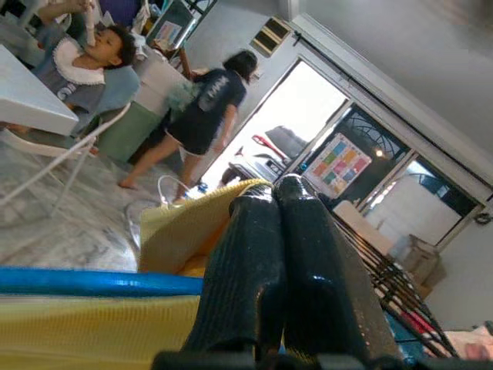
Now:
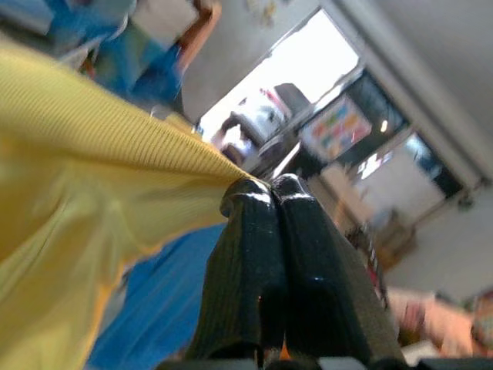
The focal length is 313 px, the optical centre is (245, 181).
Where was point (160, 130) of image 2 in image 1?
moved
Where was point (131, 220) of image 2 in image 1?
out of view
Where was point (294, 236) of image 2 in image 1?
on the gripper
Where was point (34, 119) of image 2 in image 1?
out of view
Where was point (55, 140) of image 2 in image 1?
out of view
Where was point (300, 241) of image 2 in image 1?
on the gripper
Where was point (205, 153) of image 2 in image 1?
moved
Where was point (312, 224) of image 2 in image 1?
on the gripper
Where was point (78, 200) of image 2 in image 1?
out of view
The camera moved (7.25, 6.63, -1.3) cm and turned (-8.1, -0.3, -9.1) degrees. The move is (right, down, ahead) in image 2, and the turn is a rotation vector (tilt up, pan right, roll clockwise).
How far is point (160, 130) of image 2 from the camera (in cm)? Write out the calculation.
Same point in image 1: it moved, so can't triangulate
Estimated depth: about 9.3 cm
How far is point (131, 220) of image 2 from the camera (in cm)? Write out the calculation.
Same point in image 1: out of view, so can't triangulate
Estimated depth: about 12.2 cm
